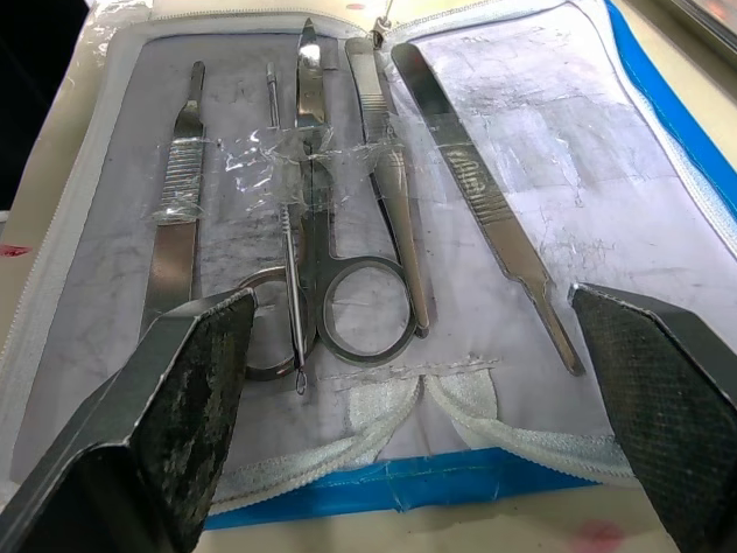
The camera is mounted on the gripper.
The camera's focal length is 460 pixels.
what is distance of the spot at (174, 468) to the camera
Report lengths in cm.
6.3 centimetres.
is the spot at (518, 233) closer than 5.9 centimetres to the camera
No.
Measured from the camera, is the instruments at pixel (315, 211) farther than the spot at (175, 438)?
Yes.
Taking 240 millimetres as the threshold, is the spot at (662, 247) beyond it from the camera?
No.
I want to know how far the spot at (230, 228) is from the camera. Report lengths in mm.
114 millimetres.
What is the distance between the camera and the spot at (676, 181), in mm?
116 millimetres.
